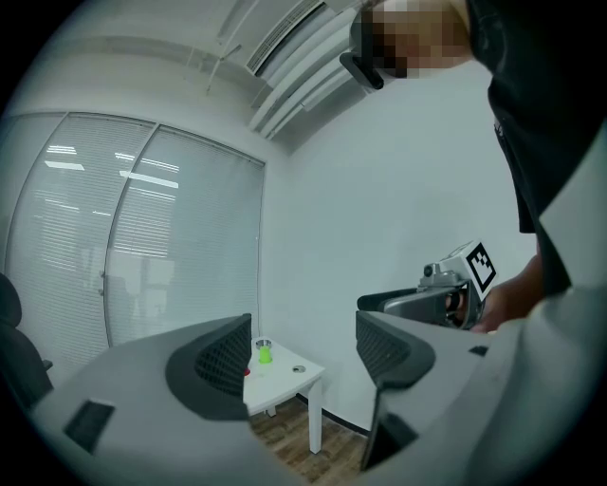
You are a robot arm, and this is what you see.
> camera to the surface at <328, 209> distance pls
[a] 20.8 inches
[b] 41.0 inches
b
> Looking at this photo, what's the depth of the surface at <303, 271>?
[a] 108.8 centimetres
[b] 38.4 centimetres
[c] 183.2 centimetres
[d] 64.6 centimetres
a
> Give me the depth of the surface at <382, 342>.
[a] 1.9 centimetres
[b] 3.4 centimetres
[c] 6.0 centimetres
c
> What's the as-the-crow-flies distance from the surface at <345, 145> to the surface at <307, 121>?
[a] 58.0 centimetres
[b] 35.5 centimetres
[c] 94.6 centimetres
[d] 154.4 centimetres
c
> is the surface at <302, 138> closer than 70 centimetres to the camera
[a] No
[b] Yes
a
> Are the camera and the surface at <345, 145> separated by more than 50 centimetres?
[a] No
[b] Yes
b
